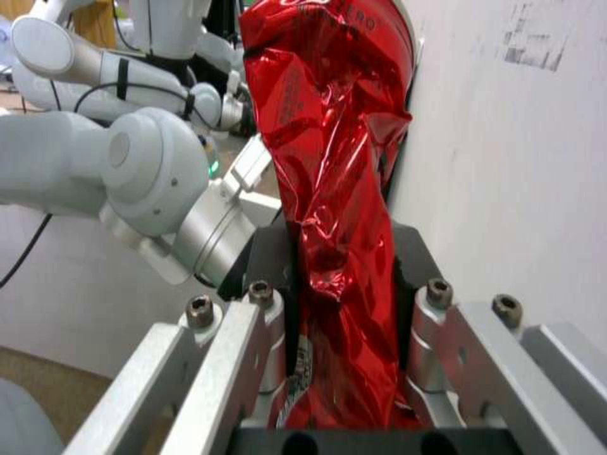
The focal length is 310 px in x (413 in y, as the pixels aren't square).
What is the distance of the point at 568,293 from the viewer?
22.1 centimetres

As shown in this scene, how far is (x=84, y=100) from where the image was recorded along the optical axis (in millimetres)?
685

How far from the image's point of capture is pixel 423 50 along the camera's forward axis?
76.2 cm

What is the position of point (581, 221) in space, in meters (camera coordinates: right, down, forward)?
(0.196, -0.007, 0.219)

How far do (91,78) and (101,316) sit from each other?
38.1 centimetres

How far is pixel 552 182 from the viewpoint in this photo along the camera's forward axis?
252mm

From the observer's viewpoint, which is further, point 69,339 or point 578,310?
point 69,339

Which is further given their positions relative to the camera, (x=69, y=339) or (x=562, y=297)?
(x=69, y=339)

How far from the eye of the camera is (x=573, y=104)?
0.243m

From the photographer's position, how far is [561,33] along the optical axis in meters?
0.271

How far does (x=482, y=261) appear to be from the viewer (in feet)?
1.115

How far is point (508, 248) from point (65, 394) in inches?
32.49

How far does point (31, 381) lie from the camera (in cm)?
66.8

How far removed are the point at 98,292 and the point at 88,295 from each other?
25 mm

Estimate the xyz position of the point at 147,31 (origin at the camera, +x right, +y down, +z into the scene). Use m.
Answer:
(-0.476, -0.453, 0.910)

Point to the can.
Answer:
(329, 189)

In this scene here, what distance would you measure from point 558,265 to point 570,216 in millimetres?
29

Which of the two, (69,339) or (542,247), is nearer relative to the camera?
(542,247)
